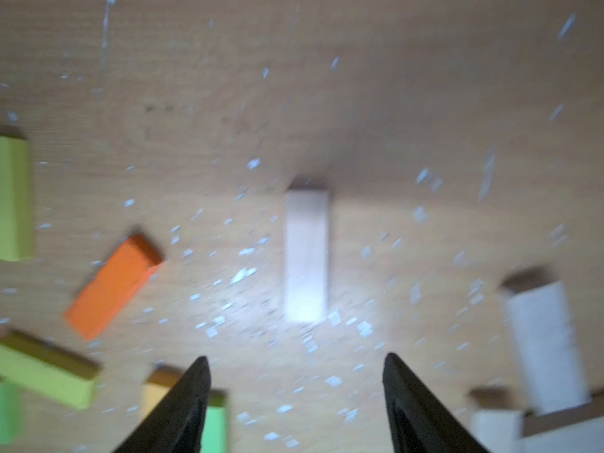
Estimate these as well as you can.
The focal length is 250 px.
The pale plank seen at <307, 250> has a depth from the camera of 18.4 cm.
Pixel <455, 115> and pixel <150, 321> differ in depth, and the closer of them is pixel <455, 115>.
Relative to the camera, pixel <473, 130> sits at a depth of 17.1 cm.
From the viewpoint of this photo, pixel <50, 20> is 17.1 cm away.
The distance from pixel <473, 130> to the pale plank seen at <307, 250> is 13.2 cm.
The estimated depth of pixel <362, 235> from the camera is 18.7 cm.
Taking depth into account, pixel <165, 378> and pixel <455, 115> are 28.5 cm apart.
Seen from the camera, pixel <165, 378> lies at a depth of 20.6 cm.
